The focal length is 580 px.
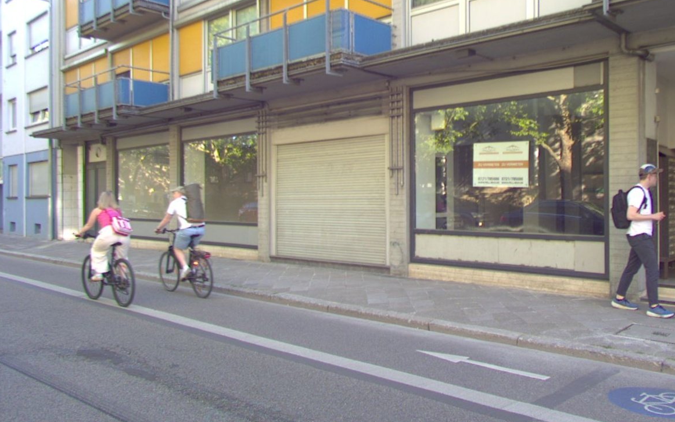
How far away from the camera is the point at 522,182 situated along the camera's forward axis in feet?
29.1

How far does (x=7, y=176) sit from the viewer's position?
26.4 metres

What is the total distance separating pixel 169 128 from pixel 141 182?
4.00 m

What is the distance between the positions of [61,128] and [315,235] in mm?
11432

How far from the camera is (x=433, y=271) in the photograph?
10038 mm

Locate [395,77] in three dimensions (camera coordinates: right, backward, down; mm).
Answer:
(1078, -10423, -2354)

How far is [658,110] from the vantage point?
7.87m

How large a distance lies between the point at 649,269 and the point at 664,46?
298 cm

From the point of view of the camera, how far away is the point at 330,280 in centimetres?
1055

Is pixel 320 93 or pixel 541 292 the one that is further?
pixel 320 93

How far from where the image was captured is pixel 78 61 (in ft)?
68.8

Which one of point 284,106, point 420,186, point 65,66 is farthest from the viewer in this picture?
point 65,66

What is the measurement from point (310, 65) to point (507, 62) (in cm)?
336

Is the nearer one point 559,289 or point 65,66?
point 559,289

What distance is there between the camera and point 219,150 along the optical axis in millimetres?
17961

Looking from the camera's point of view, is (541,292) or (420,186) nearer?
(541,292)

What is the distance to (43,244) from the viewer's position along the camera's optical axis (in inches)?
851

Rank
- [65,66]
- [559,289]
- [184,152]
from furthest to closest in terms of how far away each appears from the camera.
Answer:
[65,66], [184,152], [559,289]

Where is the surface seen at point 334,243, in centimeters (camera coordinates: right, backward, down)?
(-4, -1184, 64)

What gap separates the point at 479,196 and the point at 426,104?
10810 millimetres

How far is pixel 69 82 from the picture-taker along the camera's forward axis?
2147cm

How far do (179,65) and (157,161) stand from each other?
4.83 metres

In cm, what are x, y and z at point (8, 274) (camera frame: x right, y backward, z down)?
(-746, -1387, 138)
